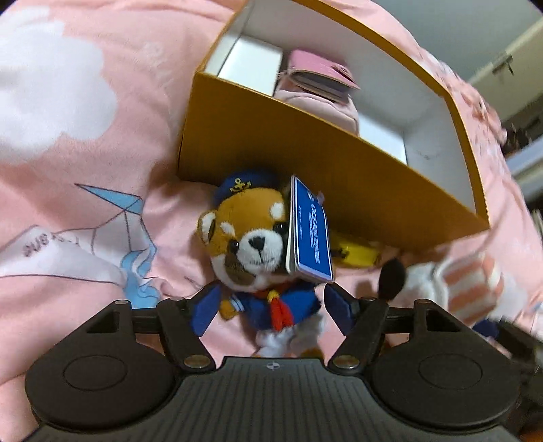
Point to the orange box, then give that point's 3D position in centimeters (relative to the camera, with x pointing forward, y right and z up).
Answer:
(305,160), at (15.2, 2.1, 4.1)

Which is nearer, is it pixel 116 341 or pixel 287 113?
pixel 116 341

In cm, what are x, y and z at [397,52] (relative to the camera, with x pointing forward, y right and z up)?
(23.0, 15.5, 21.6)

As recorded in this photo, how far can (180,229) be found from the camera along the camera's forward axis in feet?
0.56

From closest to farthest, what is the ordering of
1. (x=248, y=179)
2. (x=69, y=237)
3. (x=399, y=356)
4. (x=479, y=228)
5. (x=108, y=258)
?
(x=399, y=356), (x=69, y=237), (x=108, y=258), (x=248, y=179), (x=479, y=228)

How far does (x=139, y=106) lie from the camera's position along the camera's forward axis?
0.400 feet

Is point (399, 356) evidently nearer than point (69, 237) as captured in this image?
Yes

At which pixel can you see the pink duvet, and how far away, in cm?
[85, 143], 9.3 cm

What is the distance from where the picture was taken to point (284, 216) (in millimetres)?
135

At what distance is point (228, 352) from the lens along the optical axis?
155 mm

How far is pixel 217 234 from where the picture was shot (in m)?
0.14

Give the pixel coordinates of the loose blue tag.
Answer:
(311, 235)

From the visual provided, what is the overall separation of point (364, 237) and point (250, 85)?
7.43 inches

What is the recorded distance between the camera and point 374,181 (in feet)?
0.52

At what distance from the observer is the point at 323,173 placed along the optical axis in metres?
0.16

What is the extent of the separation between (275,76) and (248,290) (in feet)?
0.72

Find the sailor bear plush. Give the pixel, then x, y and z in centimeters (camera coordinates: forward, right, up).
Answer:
(253, 252), at (12.8, -1.0, -1.3)

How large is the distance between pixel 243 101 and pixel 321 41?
0.22 meters

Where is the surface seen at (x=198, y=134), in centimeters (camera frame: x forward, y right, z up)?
(14.2, -4.5, 5.6)

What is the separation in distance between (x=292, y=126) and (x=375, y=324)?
10.3 cm

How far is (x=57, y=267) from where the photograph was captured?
0.08m
